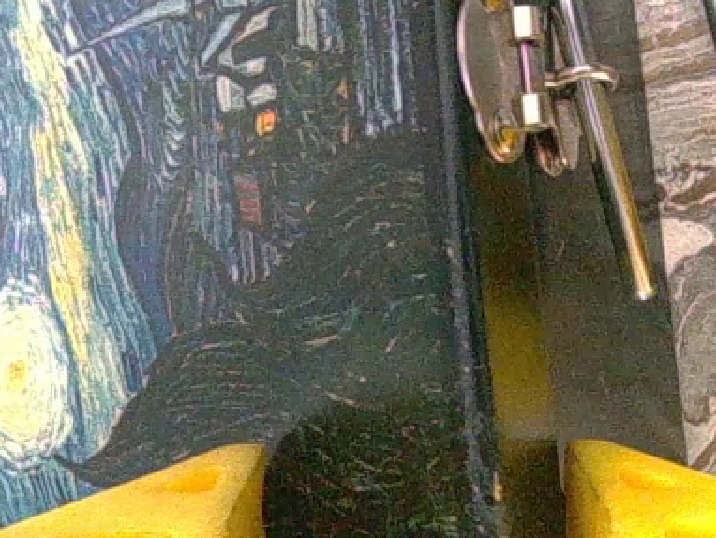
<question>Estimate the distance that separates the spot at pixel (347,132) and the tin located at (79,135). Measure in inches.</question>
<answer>2.0</answer>
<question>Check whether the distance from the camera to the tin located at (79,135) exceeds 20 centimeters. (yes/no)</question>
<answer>No</answer>
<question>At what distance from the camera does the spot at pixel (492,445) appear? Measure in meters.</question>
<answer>0.077</answer>
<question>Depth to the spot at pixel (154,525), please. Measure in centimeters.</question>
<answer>7.5</answer>
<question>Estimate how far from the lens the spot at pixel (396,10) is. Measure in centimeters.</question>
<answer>7.9</answer>
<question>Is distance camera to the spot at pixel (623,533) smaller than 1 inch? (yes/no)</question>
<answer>No</answer>
